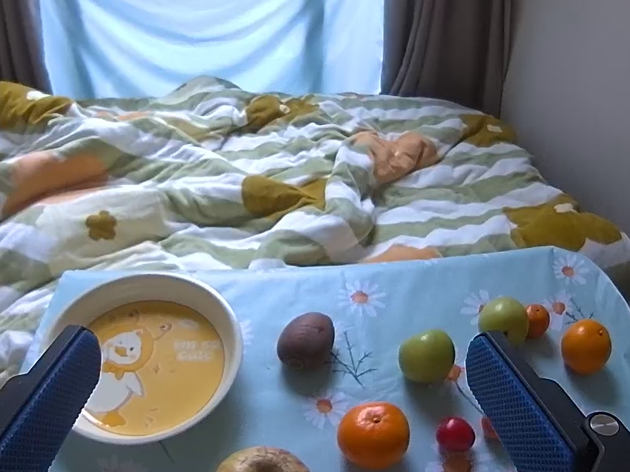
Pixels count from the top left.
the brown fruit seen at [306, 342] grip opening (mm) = 50
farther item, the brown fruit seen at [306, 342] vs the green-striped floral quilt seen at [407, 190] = green-striped floral quilt
